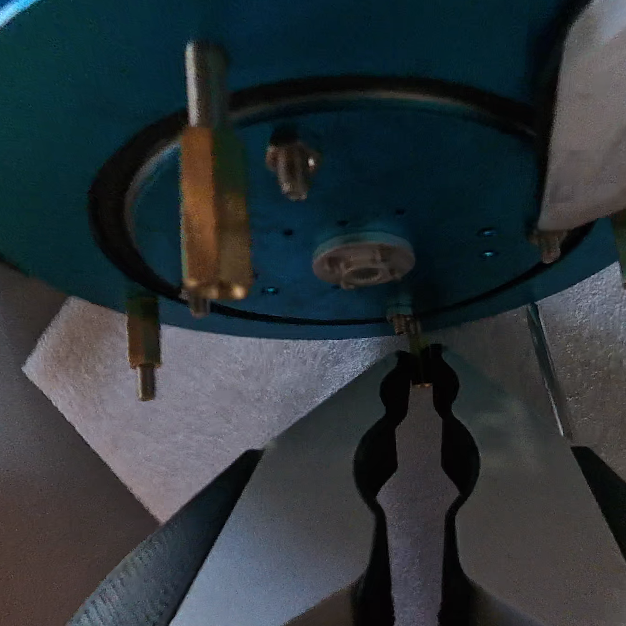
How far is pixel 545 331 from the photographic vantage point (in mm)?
136

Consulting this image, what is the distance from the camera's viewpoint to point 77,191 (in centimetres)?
8.3

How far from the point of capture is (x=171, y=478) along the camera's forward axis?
0.18 m

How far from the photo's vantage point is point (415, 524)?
5.39 inches

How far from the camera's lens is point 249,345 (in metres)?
0.18

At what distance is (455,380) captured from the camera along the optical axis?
111 mm

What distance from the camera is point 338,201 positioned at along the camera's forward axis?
8.3 cm

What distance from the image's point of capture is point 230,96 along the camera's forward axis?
6.6 cm

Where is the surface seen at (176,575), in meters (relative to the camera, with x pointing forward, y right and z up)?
(0.073, -0.019, -0.038)

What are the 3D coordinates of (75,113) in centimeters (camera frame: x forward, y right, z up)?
(7.1, -2.6, 2.2)

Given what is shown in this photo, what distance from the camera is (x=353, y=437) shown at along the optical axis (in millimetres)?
97

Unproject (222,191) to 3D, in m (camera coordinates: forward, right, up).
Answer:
(0.057, -0.008, 0.012)
